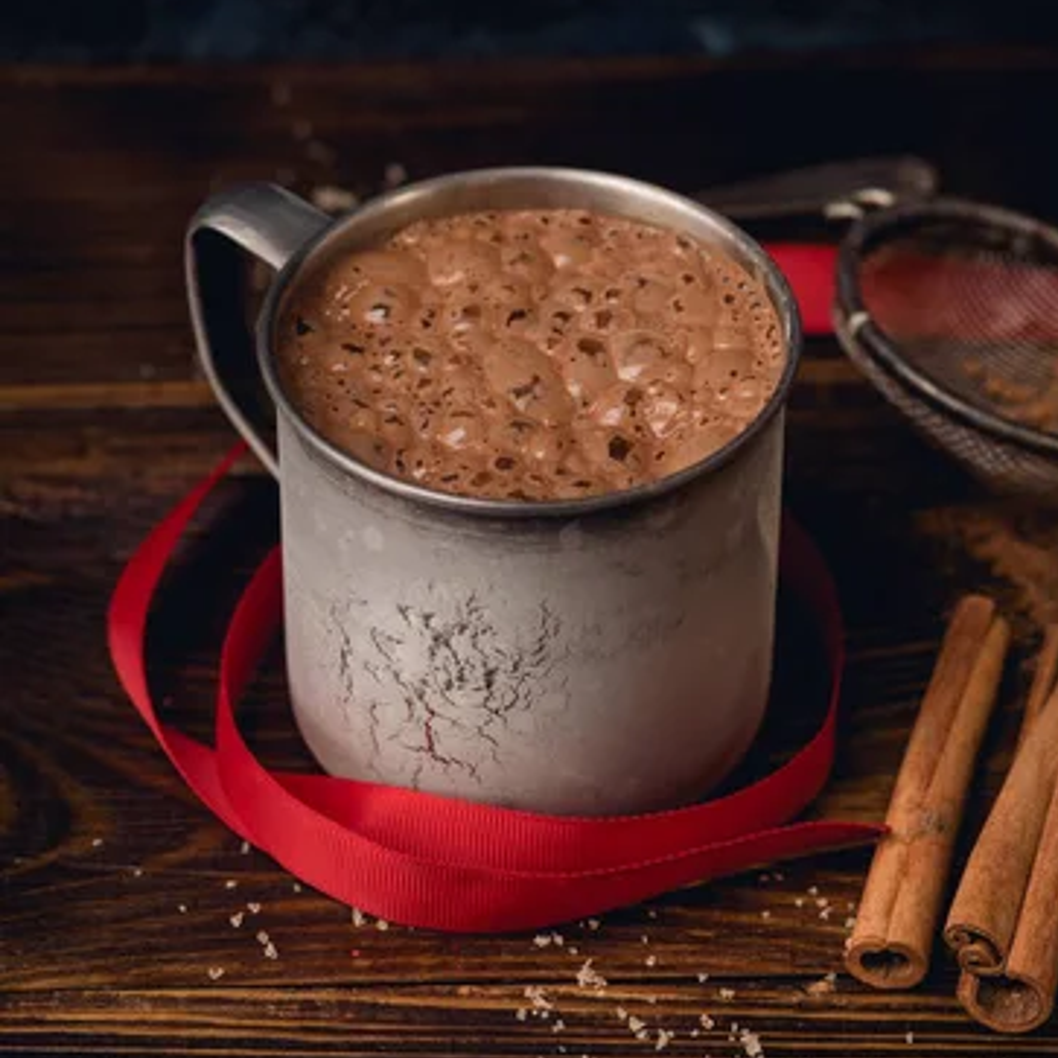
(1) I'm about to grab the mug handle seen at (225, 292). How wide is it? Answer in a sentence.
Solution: The mug handle seen at (225, 292) is approximately 1.6 centimeters in width.
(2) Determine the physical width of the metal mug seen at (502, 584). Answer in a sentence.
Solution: The span of the metal mug seen at (502, 584) from edge to edge is 9.8 centimeters.
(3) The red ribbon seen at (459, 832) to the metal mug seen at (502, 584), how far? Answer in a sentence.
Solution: The vector from the red ribbon seen at (459, 832) to the metal mug seen at (502, 584) has a length of 4.9 centimeters.
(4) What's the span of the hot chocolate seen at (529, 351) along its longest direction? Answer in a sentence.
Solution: Along its longest axis, the hot chocolate seen at (529, 351) measures 8.1 centimeters.
